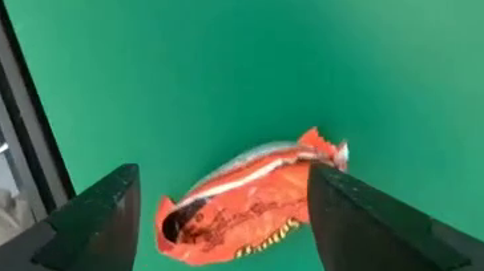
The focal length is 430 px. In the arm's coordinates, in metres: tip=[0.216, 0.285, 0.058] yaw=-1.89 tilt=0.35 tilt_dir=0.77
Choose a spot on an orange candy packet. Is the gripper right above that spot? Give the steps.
Orange candy packet: at (246, 211)
Spot straight below the gripper: (263, 128)
Gap right in the image ≈ -0.002 m
Gap up in the image ≈ -0.026 m
Image right, in the arm's axes = (cos(yaw), sin(yaw)) = (cos(-1.89), sin(-1.89)) = (-0.314, -0.949)
Image up, in the arm's axes = (-sin(yaw), cos(yaw)) = (0.949, -0.314)
Move = gap right · image right + gap up · image up = -0.002 · (-0.314, -0.949) + (-0.026) · (0.949, -0.314) = (-0.024, 0.010) m
Target = tip + move = (0.216, 0.285) + (-0.024, 0.010) = (0.192, 0.295) m
Distance to move = √((-0.024)² + 0.010²) = 0.026 m
Lined up (within 0.02 m)? 0.026 ≥ 0.02, so no
